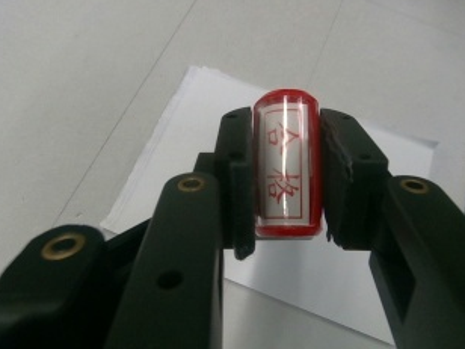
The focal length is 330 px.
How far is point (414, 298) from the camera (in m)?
0.064
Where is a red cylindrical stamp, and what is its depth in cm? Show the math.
Pixel: (286, 109)
Edge pixels: (285, 89), (289, 236)
Span in pixels = sqrt((289 - 285)^2 + (236 - 89)^2) = 147 px
Real span: about 4.6 cm
Depth = focal length * real span / span in pixels = 330 * 4.6 / 147 = 10.3 cm
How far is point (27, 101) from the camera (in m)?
0.184
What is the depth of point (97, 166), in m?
0.174
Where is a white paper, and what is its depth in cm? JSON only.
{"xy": [305, 272], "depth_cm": 16.3}
